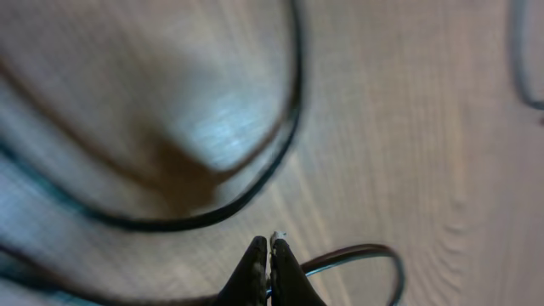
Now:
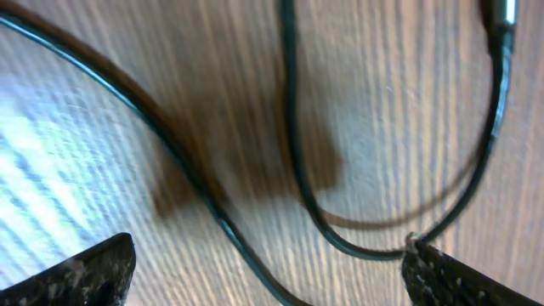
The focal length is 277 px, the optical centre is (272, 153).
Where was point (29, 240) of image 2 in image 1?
out of view
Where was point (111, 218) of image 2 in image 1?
out of view
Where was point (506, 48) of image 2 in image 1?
out of view
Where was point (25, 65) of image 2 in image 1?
out of view
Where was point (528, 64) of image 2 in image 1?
out of view
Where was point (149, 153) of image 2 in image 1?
out of view
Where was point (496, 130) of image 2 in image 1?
[312, 44]
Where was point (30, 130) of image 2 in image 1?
out of view
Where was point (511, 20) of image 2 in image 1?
out of view
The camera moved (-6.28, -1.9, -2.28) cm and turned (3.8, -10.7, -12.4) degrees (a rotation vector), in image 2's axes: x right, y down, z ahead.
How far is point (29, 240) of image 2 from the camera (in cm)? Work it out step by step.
In image 1: out of view, so can't triangulate
Depth ≈ 10.3 cm
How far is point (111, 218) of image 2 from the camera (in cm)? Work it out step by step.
In image 1: out of view, so can't triangulate
Depth ≈ 10.7 cm
